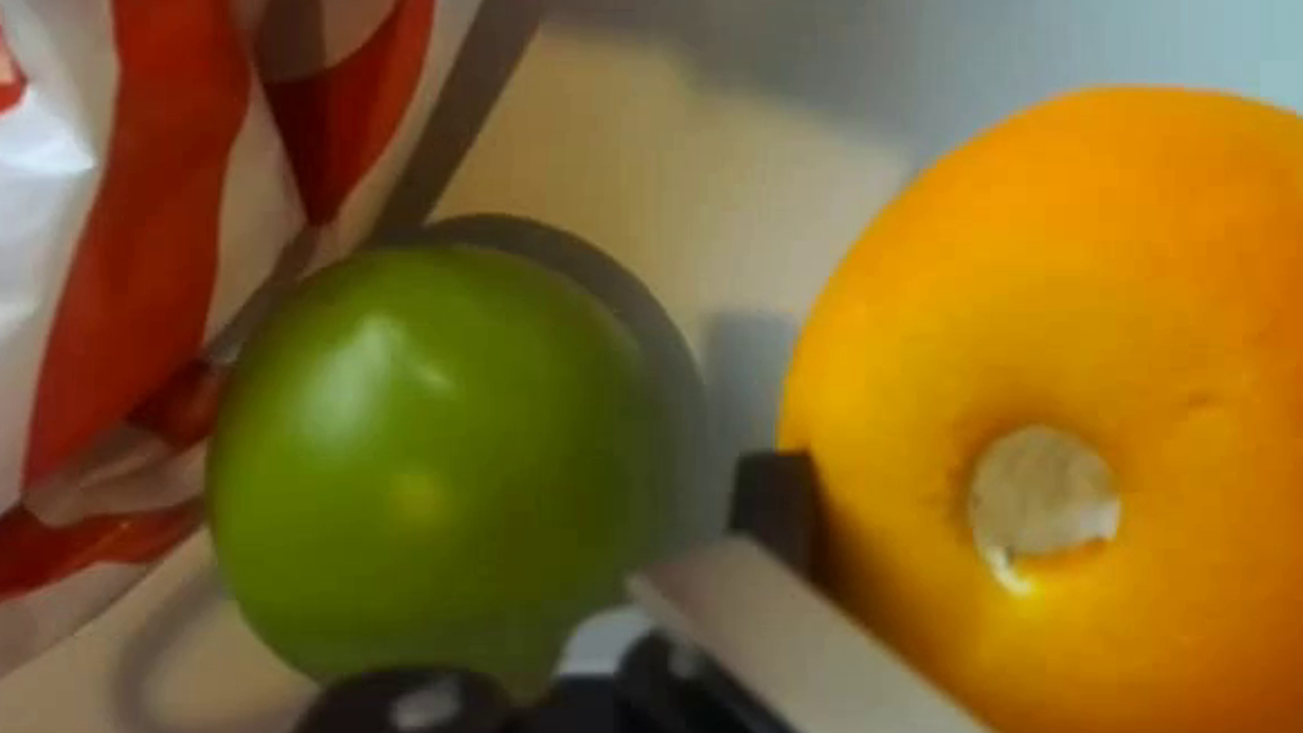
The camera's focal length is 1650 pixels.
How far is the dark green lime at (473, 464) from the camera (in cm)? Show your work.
Real size ≈ 6.2 cm
Opposite edges: (209, 455), (667, 471)
Size in the image = √((667 - 209)² + (471 - 455)²) = 458 px
Depth = focal length × real size / size in the image = 1650 × 6.2 / 458 = 22.3 cm
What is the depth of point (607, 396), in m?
0.231
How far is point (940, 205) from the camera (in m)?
0.149
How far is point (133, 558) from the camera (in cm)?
26.8
